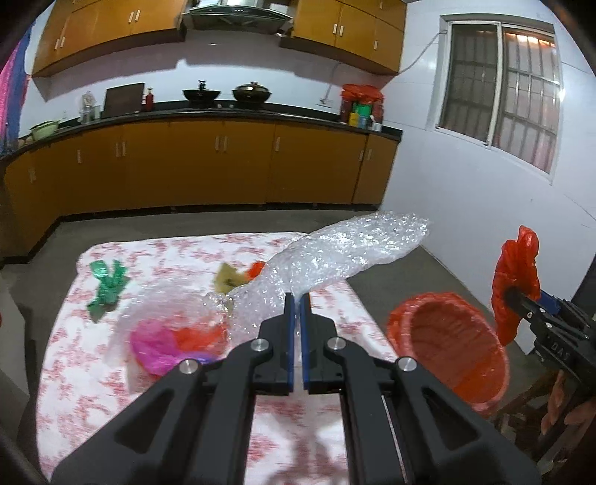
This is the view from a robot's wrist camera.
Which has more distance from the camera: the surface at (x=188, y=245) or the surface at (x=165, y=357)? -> the surface at (x=188, y=245)
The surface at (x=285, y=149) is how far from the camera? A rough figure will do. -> approx. 160 cm
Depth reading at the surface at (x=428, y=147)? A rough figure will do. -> approx. 155 cm
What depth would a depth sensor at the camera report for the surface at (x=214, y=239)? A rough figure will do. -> approx. 49 cm
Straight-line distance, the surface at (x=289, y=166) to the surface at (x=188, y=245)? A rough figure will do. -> approx. 138 cm
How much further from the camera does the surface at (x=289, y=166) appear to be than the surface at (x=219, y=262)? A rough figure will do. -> approx. 126 cm
